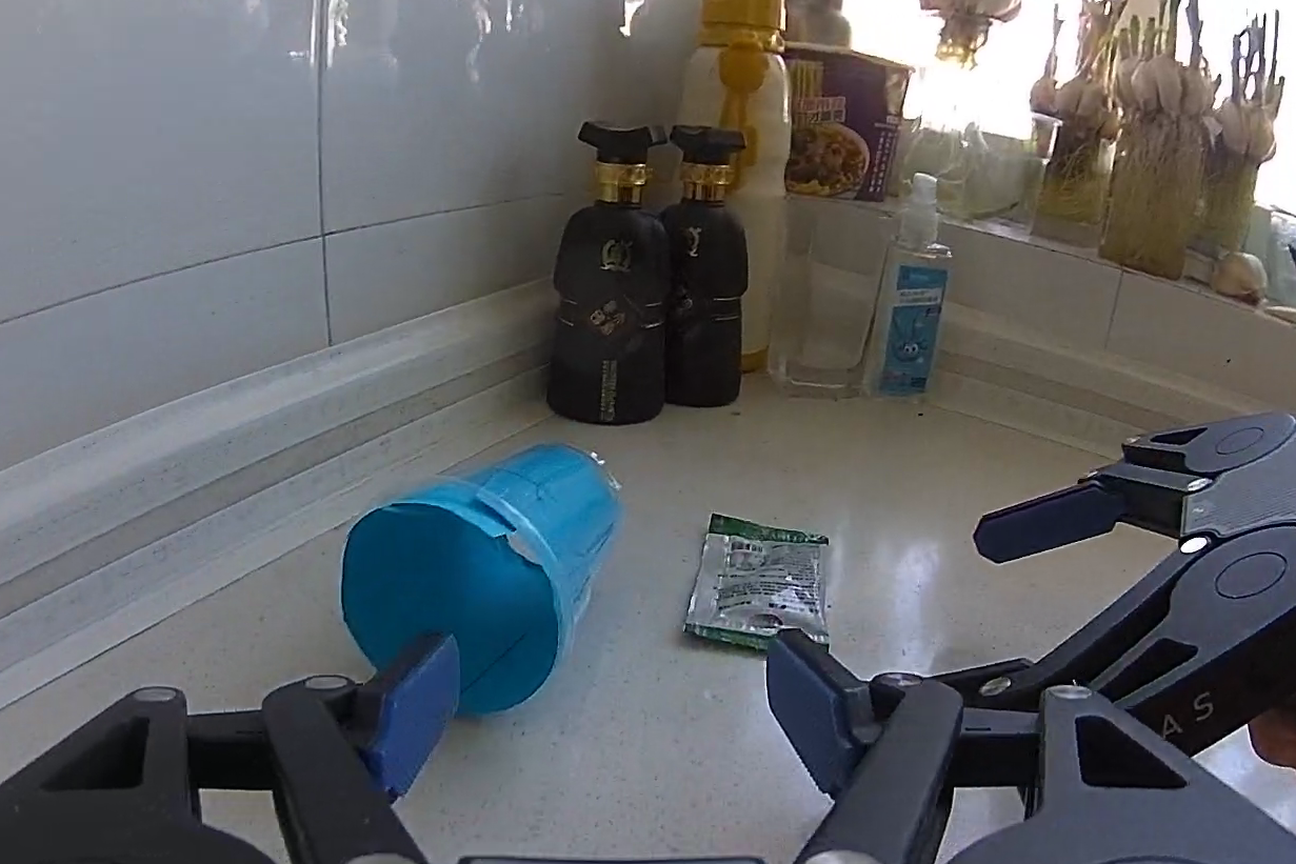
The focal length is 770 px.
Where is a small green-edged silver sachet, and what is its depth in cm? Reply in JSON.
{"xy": [758, 583], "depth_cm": 27.3}
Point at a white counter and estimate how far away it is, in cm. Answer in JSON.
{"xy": [670, 758], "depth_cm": 20.1}
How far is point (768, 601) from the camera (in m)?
0.262
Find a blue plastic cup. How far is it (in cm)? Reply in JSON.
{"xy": [479, 578], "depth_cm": 18.3}
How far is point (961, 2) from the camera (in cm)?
40.8
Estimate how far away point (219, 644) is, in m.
0.224
